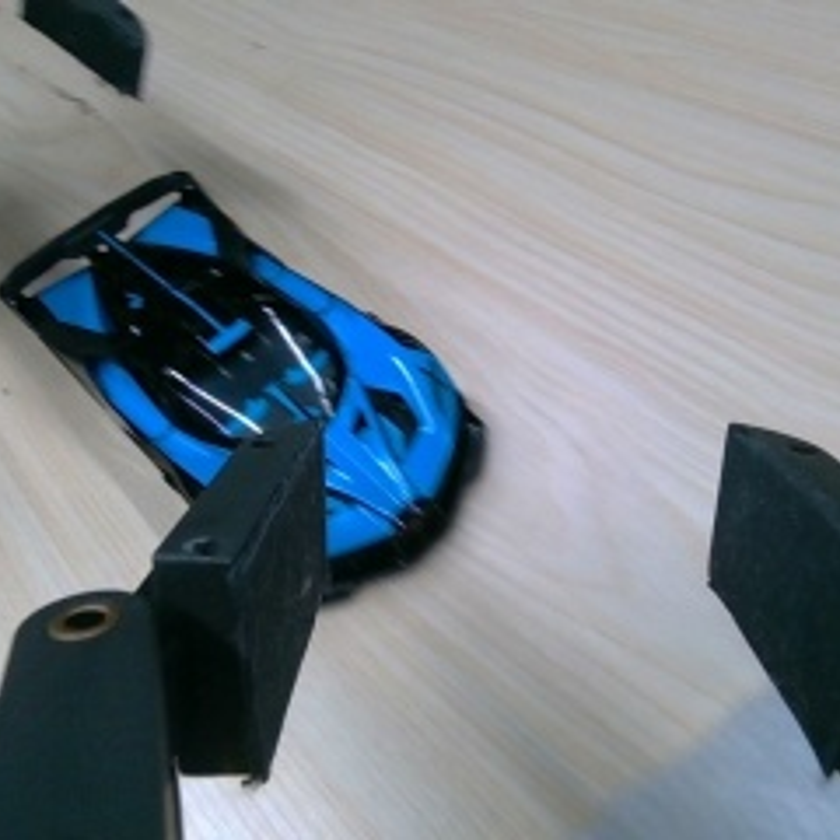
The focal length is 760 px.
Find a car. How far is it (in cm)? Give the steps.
Position in the image: (208, 341)
Endpoints: (169, 481), (312, 282)
Apparent size = sqrt((312 - 169)**2 + (481 - 282)**2) = 245 px
Physical size ~ 6.6 cm
Distance = focal length * physical size / apparent size = 760 * 6.6 / 245 = 20.5 cm
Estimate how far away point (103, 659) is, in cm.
6.0
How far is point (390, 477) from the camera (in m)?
0.17
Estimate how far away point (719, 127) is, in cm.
26.4
